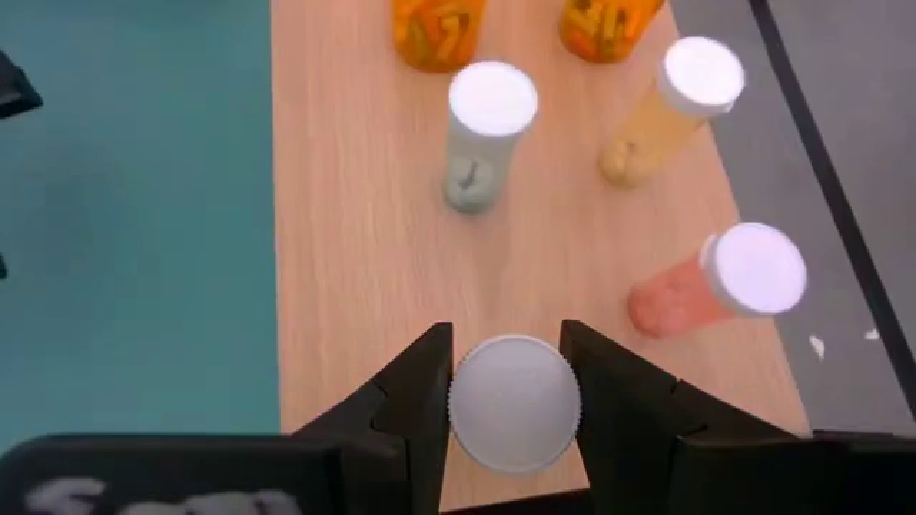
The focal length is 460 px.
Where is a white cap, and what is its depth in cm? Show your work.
Location: (513, 392)
Edge pixels: (514, 335), (514, 472)
Size in pixels = 472 - 335 = 137 px
True size ≈ 2.4 cm
Distance = focal length · true size / size in pixels = 460 · 2.4 / 137 = 8.1 cm
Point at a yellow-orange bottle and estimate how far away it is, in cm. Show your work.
Location: (437, 23)
Edge pixels: (394, 35), (477, 35)
Size in pixels = 477 - 394 = 83 px
True size ≈ 3.7 cm
Distance = focal length · true size / size in pixels = 460 · 3.7 / 83 = 20.5 cm
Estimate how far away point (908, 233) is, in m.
1.041
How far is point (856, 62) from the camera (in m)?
1.187
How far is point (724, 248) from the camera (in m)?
0.132
